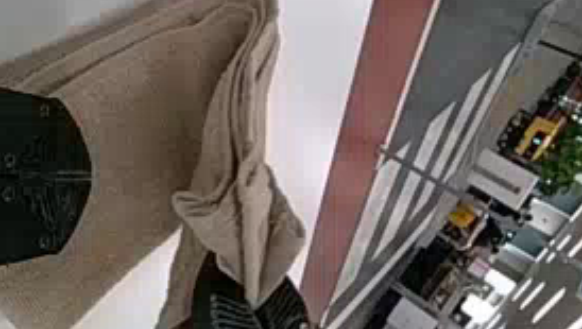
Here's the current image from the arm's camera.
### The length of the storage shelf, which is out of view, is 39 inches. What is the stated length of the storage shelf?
39 inches

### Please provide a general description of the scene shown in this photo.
A black gripper holds a bunched portion of a folded beige cloth above a white surface with a reddish-brown edge. Beyond the edge is a grey floor with bands of light and shadow, and a cluttered area with assorted items and some greenery appears on the right. The view is tilted considerably.

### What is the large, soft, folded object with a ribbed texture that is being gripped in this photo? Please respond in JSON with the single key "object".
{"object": "folded cloth"}

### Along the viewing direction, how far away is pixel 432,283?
Its depth is about 8.688 m.

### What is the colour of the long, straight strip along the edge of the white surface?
The strip is reddish-brown.

